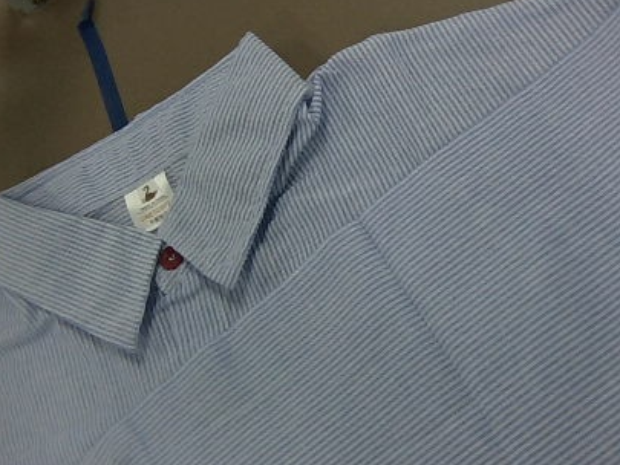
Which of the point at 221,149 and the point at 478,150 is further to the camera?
the point at 221,149

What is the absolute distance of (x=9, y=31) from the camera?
42.5 cm

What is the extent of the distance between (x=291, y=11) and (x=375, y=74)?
65 mm

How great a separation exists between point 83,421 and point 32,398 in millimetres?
34

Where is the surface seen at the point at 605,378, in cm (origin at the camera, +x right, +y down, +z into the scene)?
(10.6, 5.3, 25.1)

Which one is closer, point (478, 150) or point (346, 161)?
point (478, 150)

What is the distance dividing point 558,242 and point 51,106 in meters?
0.284

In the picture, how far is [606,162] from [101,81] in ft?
0.870

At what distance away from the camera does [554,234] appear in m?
0.270

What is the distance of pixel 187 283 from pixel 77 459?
0.312 ft

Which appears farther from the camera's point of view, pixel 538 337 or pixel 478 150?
pixel 478 150

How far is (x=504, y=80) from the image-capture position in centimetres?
29.7

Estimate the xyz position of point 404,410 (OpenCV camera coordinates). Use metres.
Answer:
(0.037, 0.070, 0.278)

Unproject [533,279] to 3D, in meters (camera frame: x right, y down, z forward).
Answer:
(0.086, 0.018, 0.269)

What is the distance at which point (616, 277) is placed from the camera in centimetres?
25.8

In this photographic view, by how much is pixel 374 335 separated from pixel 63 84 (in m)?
0.235

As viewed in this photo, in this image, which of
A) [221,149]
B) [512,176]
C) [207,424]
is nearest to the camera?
[512,176]

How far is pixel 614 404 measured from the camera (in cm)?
24.7

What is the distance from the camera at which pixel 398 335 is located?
0.285 metres

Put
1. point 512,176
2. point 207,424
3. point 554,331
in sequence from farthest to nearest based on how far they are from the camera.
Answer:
point 207,424
point 512,176
point 554,331

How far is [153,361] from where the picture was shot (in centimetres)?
33.1

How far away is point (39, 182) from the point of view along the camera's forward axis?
38.4 centimetres

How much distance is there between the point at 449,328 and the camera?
0.912ft
